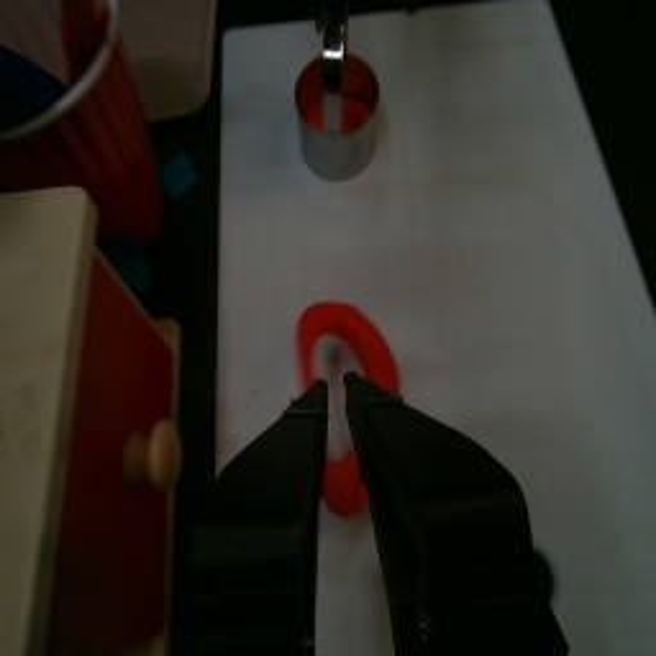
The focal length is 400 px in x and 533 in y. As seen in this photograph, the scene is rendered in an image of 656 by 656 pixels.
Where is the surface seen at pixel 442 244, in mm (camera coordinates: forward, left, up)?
(251, -72, 40)

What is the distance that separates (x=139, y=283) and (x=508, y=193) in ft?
0.785

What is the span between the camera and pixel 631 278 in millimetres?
239

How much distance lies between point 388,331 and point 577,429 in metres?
0.110

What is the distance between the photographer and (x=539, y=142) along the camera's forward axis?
0.886 ft

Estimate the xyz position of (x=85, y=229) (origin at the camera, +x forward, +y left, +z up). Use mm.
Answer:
(152, 92, 29)

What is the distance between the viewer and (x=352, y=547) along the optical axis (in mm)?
205

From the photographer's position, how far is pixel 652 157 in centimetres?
26.3

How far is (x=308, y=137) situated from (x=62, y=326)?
0.166 meters

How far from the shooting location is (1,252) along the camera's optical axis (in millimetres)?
145

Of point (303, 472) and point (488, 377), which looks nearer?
point (303, 472)

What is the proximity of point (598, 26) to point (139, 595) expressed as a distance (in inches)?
15.90

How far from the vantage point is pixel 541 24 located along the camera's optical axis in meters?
0.300

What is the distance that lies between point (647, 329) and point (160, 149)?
322 millimetres

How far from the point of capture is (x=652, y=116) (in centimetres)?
27.2

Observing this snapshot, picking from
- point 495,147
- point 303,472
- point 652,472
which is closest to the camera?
point 303,472

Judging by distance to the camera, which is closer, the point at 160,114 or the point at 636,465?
the point at 636,465

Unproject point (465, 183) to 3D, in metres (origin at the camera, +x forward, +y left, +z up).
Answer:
(0.264, -0.091, 0.072)

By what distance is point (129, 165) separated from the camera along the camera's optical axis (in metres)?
0.213

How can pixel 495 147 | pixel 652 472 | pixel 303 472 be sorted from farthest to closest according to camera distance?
pixel 495 147, pixel 652 472, pixel 303 472

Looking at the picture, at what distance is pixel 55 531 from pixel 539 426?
0.221 m

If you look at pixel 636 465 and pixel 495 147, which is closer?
pixel 636 465

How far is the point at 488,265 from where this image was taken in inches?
9.68
